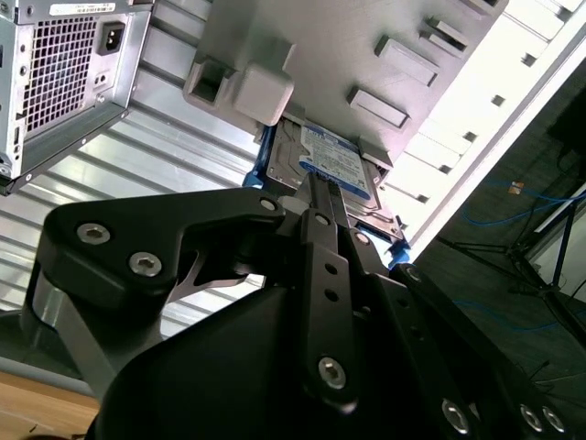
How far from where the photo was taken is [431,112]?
0.35 meters

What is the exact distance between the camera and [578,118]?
1.15m

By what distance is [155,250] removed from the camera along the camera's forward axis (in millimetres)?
78

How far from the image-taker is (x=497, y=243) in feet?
4.61

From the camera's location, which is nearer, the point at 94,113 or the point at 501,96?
the point at 94,113

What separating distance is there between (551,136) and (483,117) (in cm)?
107.9

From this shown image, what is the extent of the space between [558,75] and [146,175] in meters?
0.42

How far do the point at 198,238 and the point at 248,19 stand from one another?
0.901 ft

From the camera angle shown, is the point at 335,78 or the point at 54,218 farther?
the point at 335,78

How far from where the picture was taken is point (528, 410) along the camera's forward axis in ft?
0.26

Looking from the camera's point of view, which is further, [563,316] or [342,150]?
[563,316]

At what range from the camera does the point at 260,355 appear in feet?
0.23

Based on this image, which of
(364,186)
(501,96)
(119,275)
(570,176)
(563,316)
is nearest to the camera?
(119,275)

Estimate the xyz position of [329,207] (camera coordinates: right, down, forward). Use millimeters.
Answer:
(15, -4, 144)

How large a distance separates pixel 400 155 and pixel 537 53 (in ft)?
0.47

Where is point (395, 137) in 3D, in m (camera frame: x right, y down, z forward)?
(0.101, -0.079, 0.354)

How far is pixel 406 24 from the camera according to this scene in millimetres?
302

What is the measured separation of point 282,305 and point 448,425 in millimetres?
40

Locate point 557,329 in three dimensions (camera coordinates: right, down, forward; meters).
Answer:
(1.200, 0.505, 1.622)

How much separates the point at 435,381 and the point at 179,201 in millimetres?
74

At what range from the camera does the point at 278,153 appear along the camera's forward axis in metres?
0.25

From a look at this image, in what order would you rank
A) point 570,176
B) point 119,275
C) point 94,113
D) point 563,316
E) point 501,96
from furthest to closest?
point 570,176
point 563,316
point 501,96
point 94,113
point 119,275

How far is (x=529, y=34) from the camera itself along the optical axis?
12.19 inches
